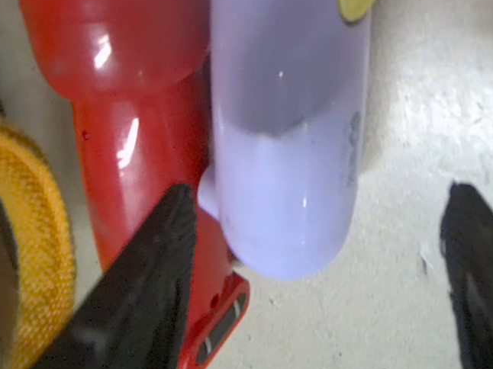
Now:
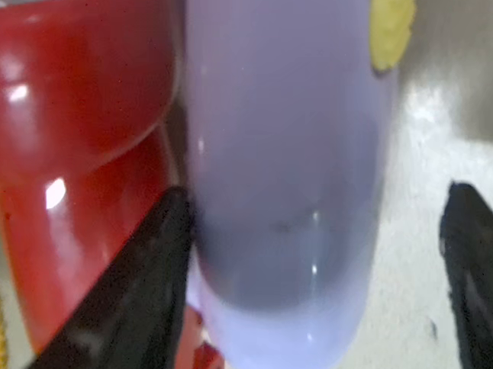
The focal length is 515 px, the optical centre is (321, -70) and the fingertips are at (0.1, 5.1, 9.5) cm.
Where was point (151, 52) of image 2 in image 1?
[194, 7]
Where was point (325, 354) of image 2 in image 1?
[321, 251]
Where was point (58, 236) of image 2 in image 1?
[120, 150]
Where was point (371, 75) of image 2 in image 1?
[342, 23]
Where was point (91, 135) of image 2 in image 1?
[147, 67]
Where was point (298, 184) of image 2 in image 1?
[295, 100]
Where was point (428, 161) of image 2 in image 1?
[413, 113]
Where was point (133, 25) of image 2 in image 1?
out of view
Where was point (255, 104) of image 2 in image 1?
[264, 36]
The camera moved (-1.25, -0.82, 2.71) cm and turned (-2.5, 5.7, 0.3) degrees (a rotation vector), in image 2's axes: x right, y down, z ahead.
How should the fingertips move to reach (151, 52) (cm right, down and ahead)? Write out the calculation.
Same point in image 1: (194, 7)
Lens distortion: small
With the camera's turn undone = (194, 7) rotated by (2.5, -5.7, -0.3) degrees = (139, -13)
Shift in y = -13 - 52 = -65 px
Pixels from centre = -13 - (-70) = 57 px
Depth = (focal length * move down - pixels from centre * move ahead) / shift = (515 * (-0.82) - 57 * 2.71) / (-65) = (-422.3 - 154.47) / (-65) = -576.77 / (-65) = 8.9 cm
Right of the camera = (x - centre x) * depth / focal length = (151 - 321) * 8.9 / 515 = -2.9 cm
Down from the camera = (y - centre y) * depth / focal length = (52 - (-70)) * 8.9 / 515 = 2.1 cm
Offset = (right, down, depth) - fingertips = (-2.9, 2.1, 8.9) - (0.1, 5.1, 9.5) = (-3.0, -3.0, -0.6) cm
Is that point where the fingertips would close? no
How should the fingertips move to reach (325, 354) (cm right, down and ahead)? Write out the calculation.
Same point in image 1: (321, 251)
Lens distortion: small
With the camera's turn undone = (321, 251) rotated by (2.5, -5.7, -0.3) degrees = (272, 222)
Shift in y = 222 - 354 = -132 px
Pixels from centre = 222 - (-70) = 292 px
Depth = (focal length * move down - pixels from centre * move ahead) / shift = (515 * (-0.82) - 292 * 2.71) / (-132) = (-422.3 - 791.32) / (-132) = -1213.62 / (-132) = 9.2 cm
Right of the camera ~ 0.1 cm
Down from the camera ~ 7.1 cm
Offset = (right, down, depth) - fingertips = (0.1, 7.1, 9.2) - (0.1, 5.1, 9.5) = (0.0, 2.0, -0.3) cm
Is that point where the fingertips would close? maybe
